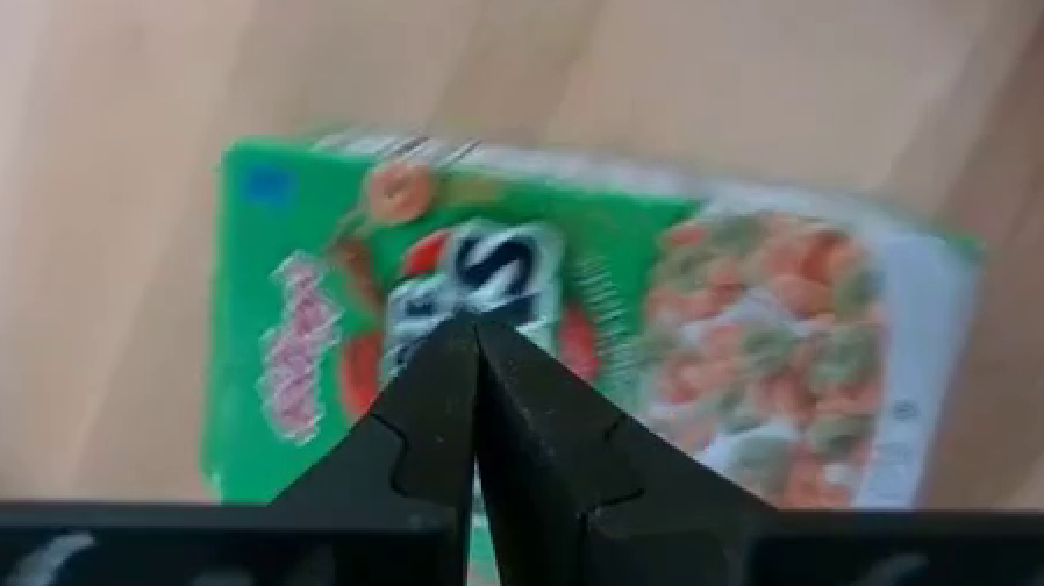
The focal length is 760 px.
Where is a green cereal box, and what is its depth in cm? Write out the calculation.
Position in the image: (749, 303)
Opposite edges: (214, 316), (965, 325)
Size in pixels = √((965 - 214)² + (325 - 316)²) = 751 px
True size ≈ 13.4 cm
Distance from the camera = focal length · true size / size in pixels = 760 · 13.4 / 751 = 13.6 cm
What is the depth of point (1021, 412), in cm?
16.0
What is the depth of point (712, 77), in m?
0.16
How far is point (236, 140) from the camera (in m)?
0.18
